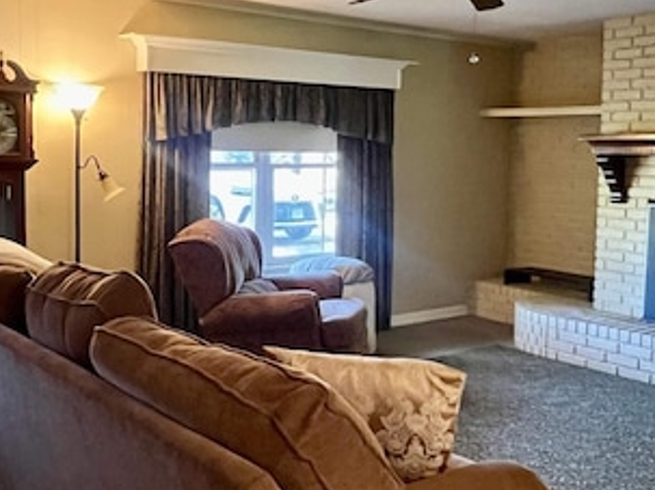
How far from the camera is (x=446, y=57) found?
21.0ft

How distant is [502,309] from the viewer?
21.6ft

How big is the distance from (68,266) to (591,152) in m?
4.51

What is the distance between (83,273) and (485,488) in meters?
1.41

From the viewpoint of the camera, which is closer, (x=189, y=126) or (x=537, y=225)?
(x=189, y=126)

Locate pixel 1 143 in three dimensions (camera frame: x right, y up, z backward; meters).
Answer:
(-1.68, 0.53, -4.16)

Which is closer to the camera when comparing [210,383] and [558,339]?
[210,383]

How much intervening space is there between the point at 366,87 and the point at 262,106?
0.90 meters

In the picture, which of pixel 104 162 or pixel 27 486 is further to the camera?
pixel 104 162

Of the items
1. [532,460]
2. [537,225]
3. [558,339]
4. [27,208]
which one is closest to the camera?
[532,460]

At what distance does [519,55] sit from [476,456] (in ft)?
13.6

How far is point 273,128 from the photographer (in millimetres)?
5592

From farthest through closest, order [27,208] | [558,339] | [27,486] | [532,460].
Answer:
[558,339], [27,208], [532,460], [27,486]

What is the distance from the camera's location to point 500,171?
6.93m

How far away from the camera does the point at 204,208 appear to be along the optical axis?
204 inches

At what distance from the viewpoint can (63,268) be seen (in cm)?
271

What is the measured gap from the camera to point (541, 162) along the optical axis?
676 centimetres

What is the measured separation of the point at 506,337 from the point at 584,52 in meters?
2.30

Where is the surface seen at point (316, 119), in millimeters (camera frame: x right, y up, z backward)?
(-76, 870, -5621)

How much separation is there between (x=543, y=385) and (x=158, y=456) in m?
3.46

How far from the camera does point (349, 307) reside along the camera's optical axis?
473 centimetres

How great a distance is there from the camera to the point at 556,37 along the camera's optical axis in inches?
255

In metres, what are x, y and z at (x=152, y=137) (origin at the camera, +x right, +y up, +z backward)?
(-1.06, 0.66, -4.90)
